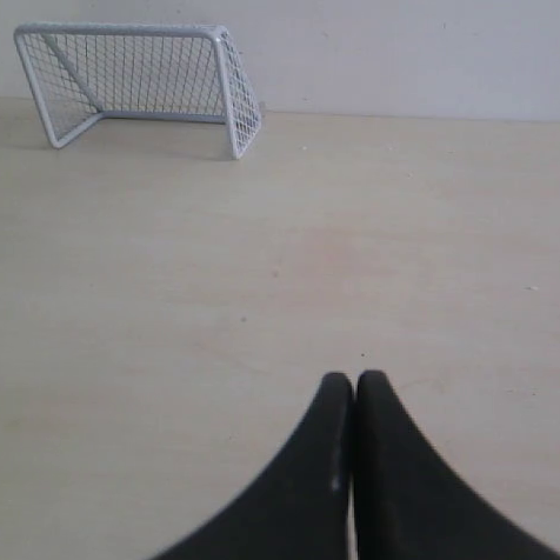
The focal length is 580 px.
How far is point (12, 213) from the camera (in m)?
0.52
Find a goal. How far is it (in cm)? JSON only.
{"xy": [91, 71], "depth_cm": 66.0}
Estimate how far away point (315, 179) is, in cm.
55.7
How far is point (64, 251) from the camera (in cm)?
46.5
